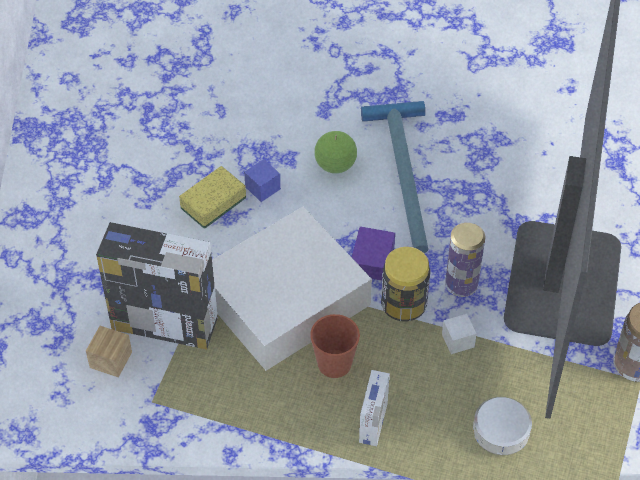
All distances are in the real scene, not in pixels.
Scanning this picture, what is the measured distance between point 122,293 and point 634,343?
2.518 ft

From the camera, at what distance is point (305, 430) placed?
221.8 cm

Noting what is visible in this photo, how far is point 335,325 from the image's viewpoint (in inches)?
88.90

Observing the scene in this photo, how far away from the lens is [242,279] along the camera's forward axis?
2.294 meters

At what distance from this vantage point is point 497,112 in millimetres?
2597

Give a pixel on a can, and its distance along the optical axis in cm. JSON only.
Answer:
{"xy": [465, 259], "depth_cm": 227.7}

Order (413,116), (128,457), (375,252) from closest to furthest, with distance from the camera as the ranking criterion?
1. (128,457)
2. (375,252)
3. (413,116)

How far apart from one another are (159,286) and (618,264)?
0.746m

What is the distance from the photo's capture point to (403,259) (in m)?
2.269

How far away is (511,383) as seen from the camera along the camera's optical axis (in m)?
2.267

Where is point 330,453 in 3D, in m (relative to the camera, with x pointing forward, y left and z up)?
(2.195, -0.016, -0.317)

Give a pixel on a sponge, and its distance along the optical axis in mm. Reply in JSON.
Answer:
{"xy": [212, 197], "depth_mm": 2441}

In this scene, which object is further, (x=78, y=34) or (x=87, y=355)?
(x=78, y=34)

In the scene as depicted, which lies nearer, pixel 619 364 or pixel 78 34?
pixel 619 364

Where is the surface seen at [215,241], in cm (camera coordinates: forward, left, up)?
(242.9, 17.1, -0.2)

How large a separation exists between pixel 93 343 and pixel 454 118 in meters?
0.765

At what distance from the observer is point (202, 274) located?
7.109ft

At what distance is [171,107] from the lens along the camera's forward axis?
2.604 metres

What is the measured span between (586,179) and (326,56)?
28.74 inches
